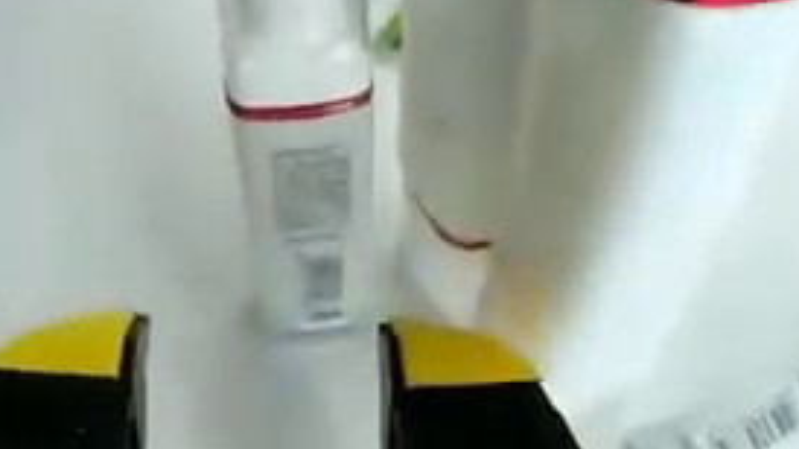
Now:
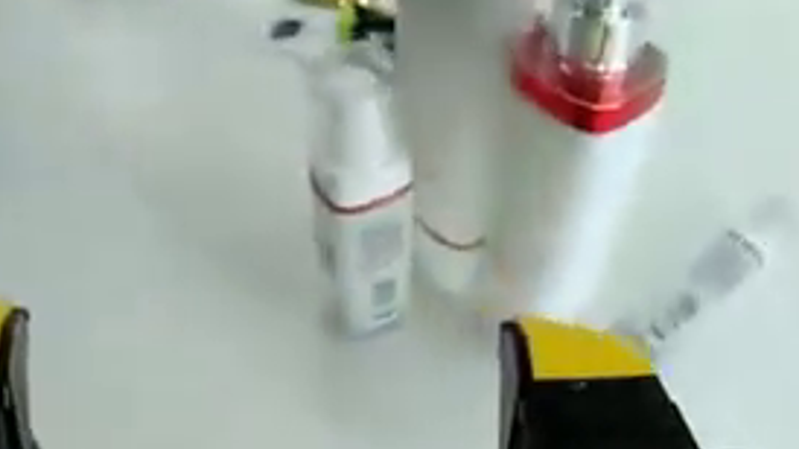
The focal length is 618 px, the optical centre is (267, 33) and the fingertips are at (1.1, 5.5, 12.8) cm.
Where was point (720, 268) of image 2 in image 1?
out of view
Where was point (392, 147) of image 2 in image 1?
[339, 16]
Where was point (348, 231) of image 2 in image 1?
[259, 154]
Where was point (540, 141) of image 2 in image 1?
[588, 20]
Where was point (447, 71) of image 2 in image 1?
out of view
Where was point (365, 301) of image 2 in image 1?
[292, 284]
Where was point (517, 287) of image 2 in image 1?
[533, 310]
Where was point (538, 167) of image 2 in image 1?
[581, 74]
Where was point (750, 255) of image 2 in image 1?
out of view
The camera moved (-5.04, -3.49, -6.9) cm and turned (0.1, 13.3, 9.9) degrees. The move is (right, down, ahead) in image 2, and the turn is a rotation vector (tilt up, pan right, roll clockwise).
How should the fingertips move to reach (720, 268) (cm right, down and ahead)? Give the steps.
Match in image 1: out of view, so can't triangulate
Estimated depth ≈ 18.3 cm
Right of the camera ≈ 17.9 cm
Down from the camera ≈ 9.3 cm
From the fingertips = (right, down, depth) − fingertips = (17.9, 9.3, 18.3) − (1.1, 5.5, 12.8) = (16.8, 3.8, 5.5) cm
Between the fingers? no
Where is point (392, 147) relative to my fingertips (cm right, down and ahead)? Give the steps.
Match in image 1: (339, 16)
Lens distortion: small
With the camera's turn undone = (339, 16) rotated by (-0.1, -13.3, -9.9) degrees = (192, 17)
Parallax in x = 192 − 392 = -200 px
Pixels from centre = 192 − 267 = -75 px
Depth = (focal length × move right − pixels from centre × move ahead) / parallax = (618 × (-5.04) − (-75) × (-6.9)) / (-200) = (-3114.72 − 517.5) / (-200) = -3632.22 / (-200) = 18.2 cm
Right of the camera = (x − centre x) × depth / focal length = (392 − 267) × 18.2 / 618 = 3.7 cm
Down from the camera = (y − centre y) × depth / focal length = (147 − 33) × 18.2 / 618 = 3.4 cm
From the fingertips = (right, down, depth) − fingertips = (3.7, 3.4, 18.2) − (1.1, 5.5, 12.8) = (2.6, -2.1, 5.4) cm
Between the fingers? no
